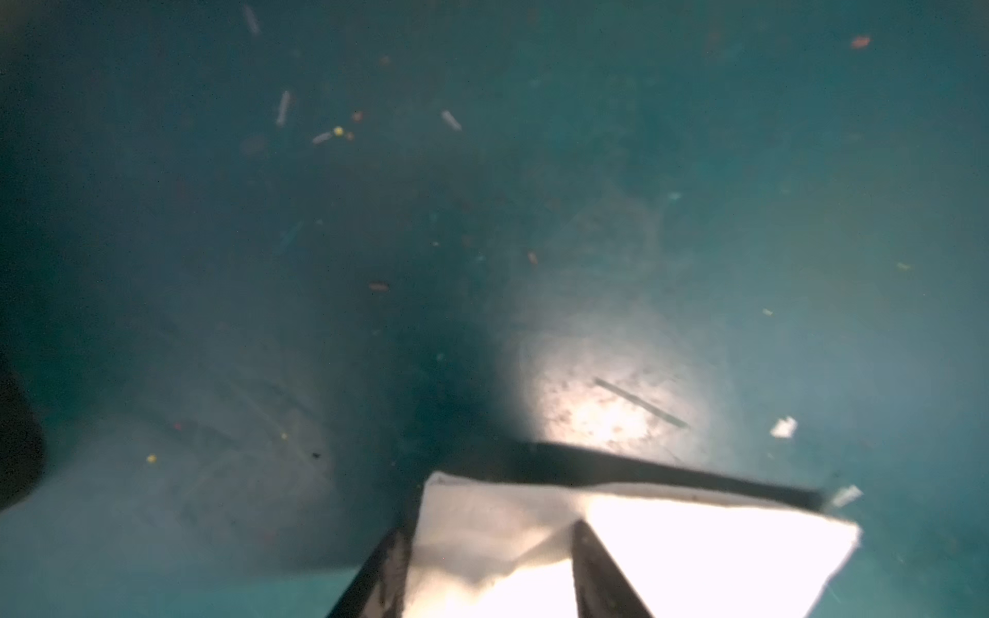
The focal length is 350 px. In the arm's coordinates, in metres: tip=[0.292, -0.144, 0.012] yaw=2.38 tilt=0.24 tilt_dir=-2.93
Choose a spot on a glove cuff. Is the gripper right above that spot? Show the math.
Glove cuff: pixel (695, 534)
Where the gripper would land: (488, 531)
Error right in the image ≈ 0.056 m
Error up in the image ≈ -0.001 m
Image right, in the arm's axes = (cos(yaw), sin(yaw)) = (cos(2.38), sin(2.38)) = (-0.724, 0.690)
Image up, in the arm's axes = (-sin(yaw), cos(yaw)) = (-0.690, -0.724)
Move = error right · image right + error up · image up = 0.056 · (-0.724, 0.690) + (-0.001) · (-0.690, -0.724) = (-0.040, 0.039) m
Goal = tip + move = (0.292, -0.144) + (-0.040, 0.039) = (0.252, -0.105) m
Distance to move = √((-0.040)² + 0.039²) = 0.056 m
Lined up (within 0.02 m)? 0.056 ≥ 0.02, so no
